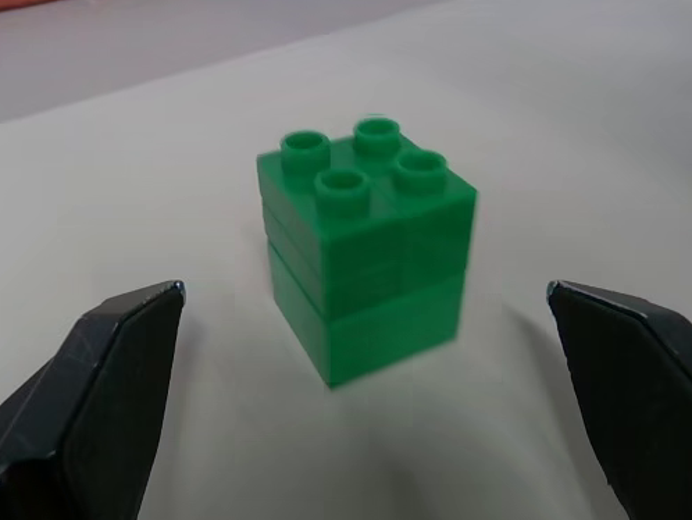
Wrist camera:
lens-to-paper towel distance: No paper towel visible.
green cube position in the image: [366, 252]
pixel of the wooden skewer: No wooden skewer in this image.
